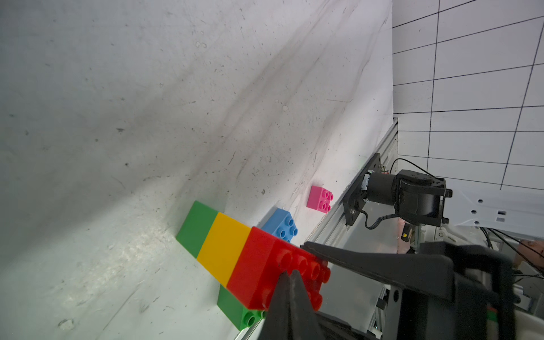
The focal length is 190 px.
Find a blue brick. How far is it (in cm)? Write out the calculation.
Position in the image: (280, 225)
Edge pixels: (269, 218), (297, 231)
Apparent span = sqrt((297 - 269)^2 + (231 - 218)^2) = 31 px
Real span: about 3.8 cm
Distance from the camera = focal length * real span / apparent span = 190 * 3.8 / 31 = 23.3 cm
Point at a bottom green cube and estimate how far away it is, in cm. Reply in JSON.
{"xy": [242, 316], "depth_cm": 16.4}
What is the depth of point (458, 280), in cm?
10.1
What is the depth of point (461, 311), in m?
0.096
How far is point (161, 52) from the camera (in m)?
0.130
